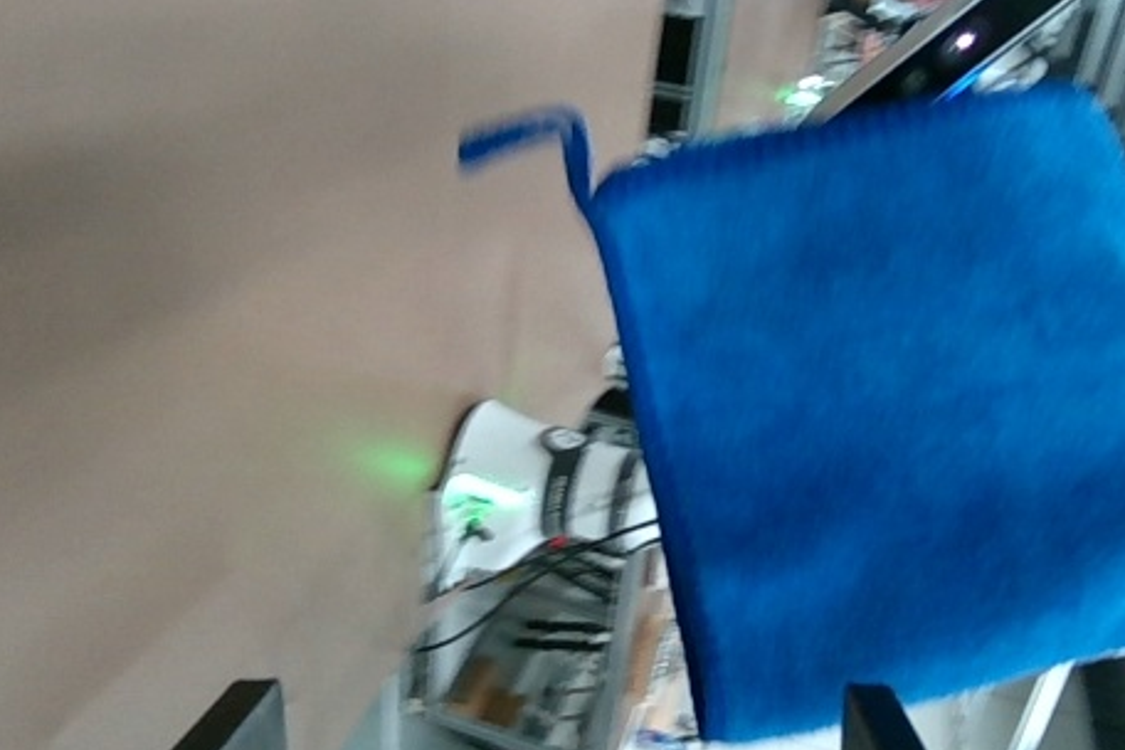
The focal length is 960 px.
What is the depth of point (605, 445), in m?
1.089
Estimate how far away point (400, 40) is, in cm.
75.9
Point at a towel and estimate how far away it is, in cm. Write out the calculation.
Pixel: (926, 425)
Opposite edges: (788, 129), (1018, 675)
Size in pixels = sqrt((1018 - 788)**2 + (675 - 129)**2) = 592 px
Real size ~ 14.1 cm
Depth = focal length * real size / size in pixels = 960 * 14.1 / 592 = 22.9 cm
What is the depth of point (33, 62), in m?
0.440
